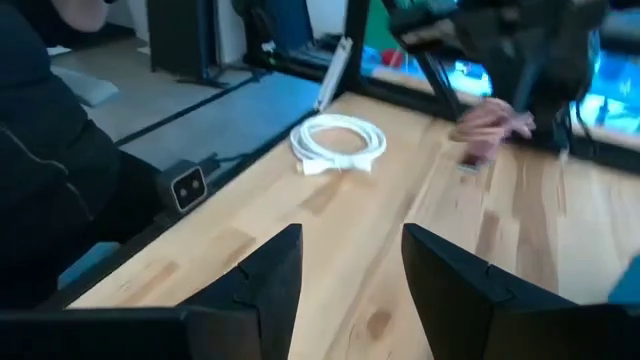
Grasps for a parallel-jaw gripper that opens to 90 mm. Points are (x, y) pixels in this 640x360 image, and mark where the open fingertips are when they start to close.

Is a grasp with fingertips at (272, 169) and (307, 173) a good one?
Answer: No

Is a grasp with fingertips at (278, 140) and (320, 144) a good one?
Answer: Yes

